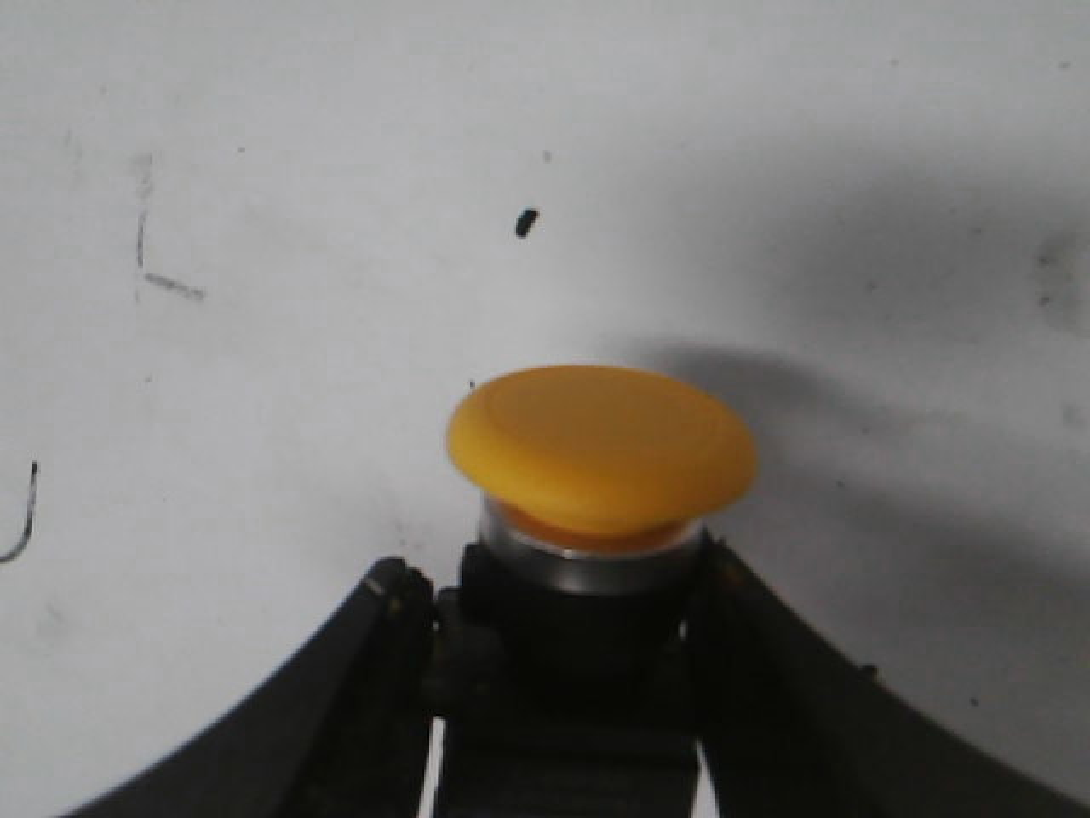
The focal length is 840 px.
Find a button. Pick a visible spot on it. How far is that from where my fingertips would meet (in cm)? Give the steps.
Where the fingertips would meet: at (561, 619), depth ≈ 11.7 cm
Button: at (607, 452), depth ≈ 9.8 cm
Ahead = object depth − fingertip depth = 9.8 − 11.7 = -1.9 cm
Right of the fingertips ≈ 0.5 cm
Down from the fingertips ≈ -2.5 cm
Distance = √(ahead² + right² + down²) = √((-1.9)² + 0.5² + (-2.5)²) = 3.2 cm
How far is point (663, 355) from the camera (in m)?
0.16
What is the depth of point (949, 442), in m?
0.15
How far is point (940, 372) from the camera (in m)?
0.15
